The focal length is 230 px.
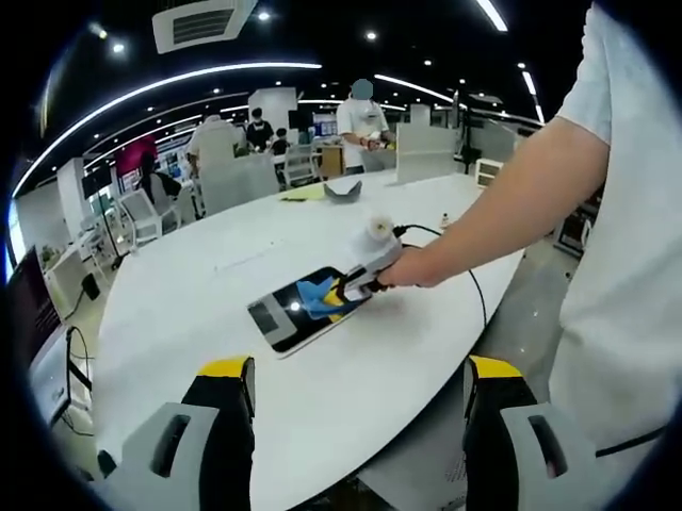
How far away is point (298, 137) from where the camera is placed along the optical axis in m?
3.557

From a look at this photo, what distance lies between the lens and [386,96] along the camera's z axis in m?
4.657

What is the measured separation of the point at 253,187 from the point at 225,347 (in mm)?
1055

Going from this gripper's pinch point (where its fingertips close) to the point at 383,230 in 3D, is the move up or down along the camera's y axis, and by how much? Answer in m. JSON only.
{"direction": "up", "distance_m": 0.095}

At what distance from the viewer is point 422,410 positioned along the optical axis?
0.861ft

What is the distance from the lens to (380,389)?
0.296 meters

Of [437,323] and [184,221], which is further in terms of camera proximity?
[184,221]

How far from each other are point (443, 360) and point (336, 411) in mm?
190

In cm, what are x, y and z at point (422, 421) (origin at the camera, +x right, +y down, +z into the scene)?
(9.4, 22.2, 24.7)

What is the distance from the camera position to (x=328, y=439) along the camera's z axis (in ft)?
0.755

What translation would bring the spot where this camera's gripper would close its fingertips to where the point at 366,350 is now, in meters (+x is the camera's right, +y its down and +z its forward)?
(0.022, 0.098, 0.233)

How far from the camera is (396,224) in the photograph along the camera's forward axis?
2.544 ft

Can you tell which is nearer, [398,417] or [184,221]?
[398,417]

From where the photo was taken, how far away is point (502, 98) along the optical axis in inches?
141.28

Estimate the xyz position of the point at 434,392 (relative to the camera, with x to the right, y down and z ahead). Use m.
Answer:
(0.119, 0.196, 0.283)

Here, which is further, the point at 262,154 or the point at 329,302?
the point at 262,154

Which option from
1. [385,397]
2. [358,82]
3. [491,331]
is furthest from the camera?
[358,82]

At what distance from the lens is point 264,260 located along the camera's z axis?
0.605m

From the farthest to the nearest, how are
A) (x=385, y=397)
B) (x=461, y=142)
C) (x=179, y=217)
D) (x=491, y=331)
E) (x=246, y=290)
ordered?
(x=461, y=142), (x=179, y=217), (x=246, y=290), (x=491, y=331), (x=385, y=397)

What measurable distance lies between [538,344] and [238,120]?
7.061m

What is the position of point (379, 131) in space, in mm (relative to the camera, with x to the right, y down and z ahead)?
(203, -1043, 1595)

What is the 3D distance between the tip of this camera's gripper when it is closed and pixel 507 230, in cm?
21.9

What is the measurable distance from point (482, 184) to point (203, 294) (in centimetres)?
156.8

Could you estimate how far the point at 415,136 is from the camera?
1193mm

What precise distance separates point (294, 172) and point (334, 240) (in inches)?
108.04

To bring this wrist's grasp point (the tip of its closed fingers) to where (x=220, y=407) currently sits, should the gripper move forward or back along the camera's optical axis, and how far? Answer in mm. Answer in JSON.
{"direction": "back", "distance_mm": 64}

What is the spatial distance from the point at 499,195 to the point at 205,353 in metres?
0.527
